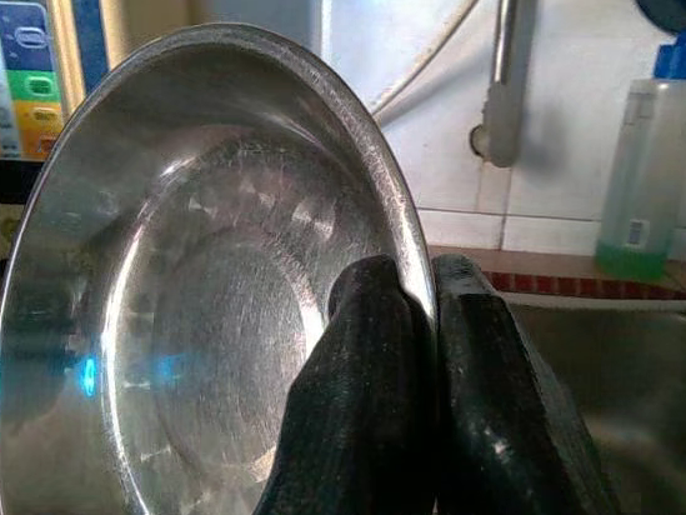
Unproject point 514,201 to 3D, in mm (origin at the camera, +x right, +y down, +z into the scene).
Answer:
(171, -56, 493)

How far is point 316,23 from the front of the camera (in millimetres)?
459

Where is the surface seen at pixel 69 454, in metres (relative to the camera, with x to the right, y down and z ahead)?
(-0.096, 0.069, 0.181)

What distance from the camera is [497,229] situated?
0.504 m

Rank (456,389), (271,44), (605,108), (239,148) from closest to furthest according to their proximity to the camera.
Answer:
1. (456,389)
2. (271,44)
3. (239,148)
4. (605,108)

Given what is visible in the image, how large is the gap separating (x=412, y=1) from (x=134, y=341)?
38.9cm

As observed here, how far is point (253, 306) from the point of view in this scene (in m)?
0.156

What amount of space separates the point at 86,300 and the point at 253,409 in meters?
0.086

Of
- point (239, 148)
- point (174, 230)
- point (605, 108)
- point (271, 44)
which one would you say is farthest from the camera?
point (605, 108)

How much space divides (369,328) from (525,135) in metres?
0.454

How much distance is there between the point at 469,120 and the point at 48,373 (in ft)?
1.320

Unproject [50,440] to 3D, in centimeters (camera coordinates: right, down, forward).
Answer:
(-10.2, 6.4, 18.0)

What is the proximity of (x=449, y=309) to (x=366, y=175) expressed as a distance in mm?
29

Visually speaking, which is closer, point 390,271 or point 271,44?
point 390,271

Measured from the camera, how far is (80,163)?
0.171 m

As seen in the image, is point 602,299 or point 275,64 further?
point 602,299

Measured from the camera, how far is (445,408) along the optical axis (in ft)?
0.216

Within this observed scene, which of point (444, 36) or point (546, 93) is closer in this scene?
point (444, 36)

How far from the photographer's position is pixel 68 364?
0.190 meters

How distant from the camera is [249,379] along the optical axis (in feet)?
0.502

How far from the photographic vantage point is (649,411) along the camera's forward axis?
432 mm

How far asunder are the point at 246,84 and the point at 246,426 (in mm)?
98

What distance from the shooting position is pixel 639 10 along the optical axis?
0.427 metres
